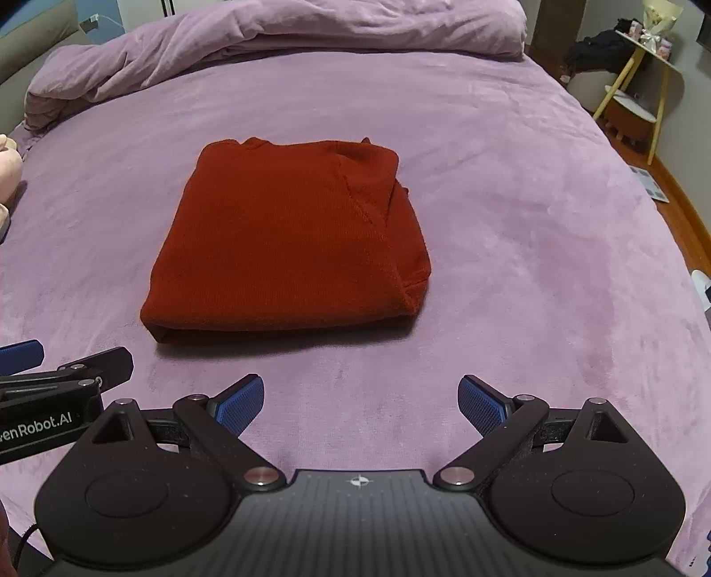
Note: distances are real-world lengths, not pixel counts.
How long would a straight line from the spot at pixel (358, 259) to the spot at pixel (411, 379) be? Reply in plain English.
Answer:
That's roughly 9.3 centimetres.
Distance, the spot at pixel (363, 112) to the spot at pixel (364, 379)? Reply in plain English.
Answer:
Just about 39.7 centimetres.
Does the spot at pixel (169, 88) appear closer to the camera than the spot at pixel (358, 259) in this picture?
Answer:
No
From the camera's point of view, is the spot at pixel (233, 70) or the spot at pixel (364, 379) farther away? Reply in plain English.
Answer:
Looks like the spot at pixel (233, 70).
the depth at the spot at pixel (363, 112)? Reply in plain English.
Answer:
The spot at pixel (363, 112) sits about 43.4 centimetres away.
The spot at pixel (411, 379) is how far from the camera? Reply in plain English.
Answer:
22.5 centimetres.
